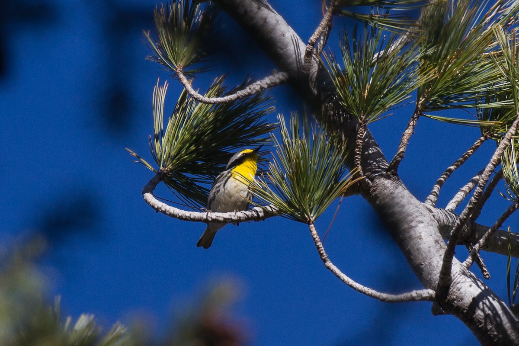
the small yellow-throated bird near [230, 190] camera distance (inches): 31.7
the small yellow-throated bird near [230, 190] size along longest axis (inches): 4.8
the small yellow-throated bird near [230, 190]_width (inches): 1.6
